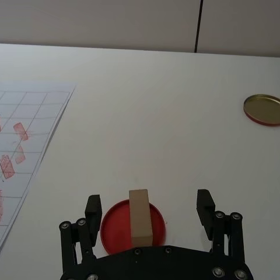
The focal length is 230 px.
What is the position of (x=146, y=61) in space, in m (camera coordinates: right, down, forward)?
(0.013, -0.147, 0.429)

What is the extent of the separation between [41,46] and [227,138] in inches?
16.74

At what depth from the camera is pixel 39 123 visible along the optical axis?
343 mm

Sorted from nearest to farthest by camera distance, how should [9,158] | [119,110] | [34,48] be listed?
[9,158]
[119,110]
[34,48]

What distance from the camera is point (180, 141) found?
30.8cm

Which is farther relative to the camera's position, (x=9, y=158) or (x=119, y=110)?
(x=119, y=110)

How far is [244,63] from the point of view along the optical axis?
406 millimetres

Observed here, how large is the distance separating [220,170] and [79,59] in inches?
13.18

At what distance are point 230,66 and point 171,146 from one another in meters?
0.207

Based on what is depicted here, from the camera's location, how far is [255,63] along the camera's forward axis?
15.86 inches

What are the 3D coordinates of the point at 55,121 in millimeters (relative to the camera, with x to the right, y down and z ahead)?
(-126, -27, 343)

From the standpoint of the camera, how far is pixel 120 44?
46.6cm

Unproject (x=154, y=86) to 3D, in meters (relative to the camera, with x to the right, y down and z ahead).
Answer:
(0.024, -0.088, 0.381)

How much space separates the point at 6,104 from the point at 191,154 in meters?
0.303

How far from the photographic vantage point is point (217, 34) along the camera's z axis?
41.5cm

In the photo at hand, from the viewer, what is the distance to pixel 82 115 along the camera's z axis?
35.0 centimetres

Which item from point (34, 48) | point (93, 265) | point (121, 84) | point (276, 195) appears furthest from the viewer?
point (34, 48)

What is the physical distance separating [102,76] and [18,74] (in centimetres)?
15.9

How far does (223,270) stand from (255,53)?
43.4 centimetres

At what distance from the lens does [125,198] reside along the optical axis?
0.860 feet

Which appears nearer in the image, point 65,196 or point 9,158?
point 65,196

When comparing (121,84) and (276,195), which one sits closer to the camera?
(276,195)

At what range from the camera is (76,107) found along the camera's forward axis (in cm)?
36.0
